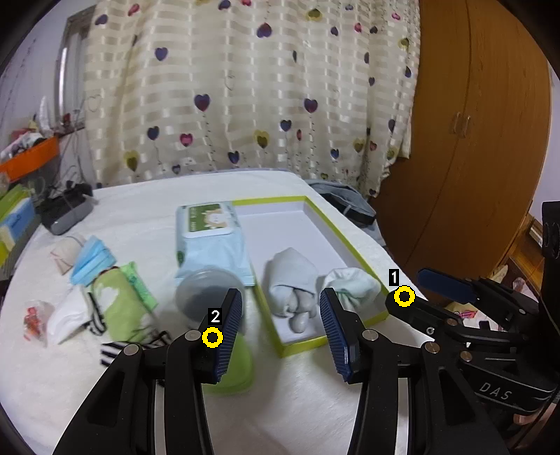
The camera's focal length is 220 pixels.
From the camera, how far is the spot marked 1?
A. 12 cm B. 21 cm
A.
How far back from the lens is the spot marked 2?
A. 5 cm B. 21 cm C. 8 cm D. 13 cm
C.
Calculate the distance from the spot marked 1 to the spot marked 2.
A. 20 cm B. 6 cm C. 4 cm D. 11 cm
D.
